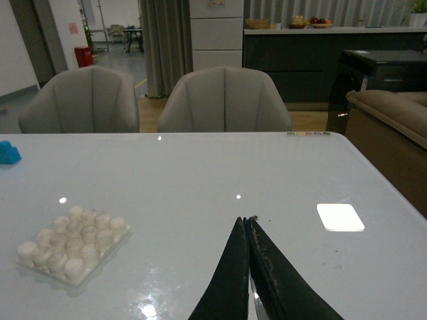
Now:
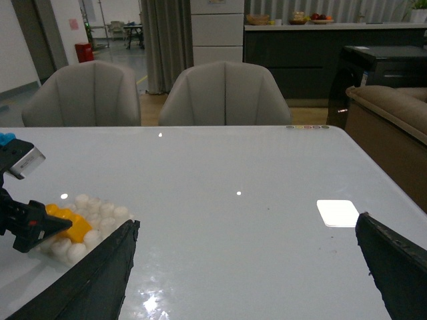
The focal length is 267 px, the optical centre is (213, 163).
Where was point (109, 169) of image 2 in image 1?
[107, 177]
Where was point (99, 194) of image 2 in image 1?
[95, 204]
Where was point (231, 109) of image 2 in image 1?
[231, 114]
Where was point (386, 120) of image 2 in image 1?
[387, 125]
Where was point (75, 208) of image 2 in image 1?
[69, 221]
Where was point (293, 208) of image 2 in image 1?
[295, 219]
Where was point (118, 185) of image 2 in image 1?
[115, 194]
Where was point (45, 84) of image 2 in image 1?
[43, 89]
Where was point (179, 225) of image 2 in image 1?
[177, 238]
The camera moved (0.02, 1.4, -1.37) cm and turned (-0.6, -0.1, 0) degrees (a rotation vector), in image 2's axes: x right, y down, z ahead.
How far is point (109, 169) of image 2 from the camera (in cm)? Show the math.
Match in image 1: (107, 177)
Lens distortion: small
Corrected for the turn = (107, 177) rotated by (0.6, 0.1, 0) degrees = (108, 174)
Disparity in y = 174 - 169 = 5 px, too small to triangulate
Depth by eye ~ 65.8 cm
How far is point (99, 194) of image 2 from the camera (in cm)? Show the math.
Match in image 1: (95, 204)
Lens distortion: small
Corrected for the turn = (95, 204) rotated by (0.6, 0.1, 0) degrees = (96, 201)
Disparity in y = 201 - 194 = 7 px, too small to triangulate
Depth by eye ~ 56.1 cm
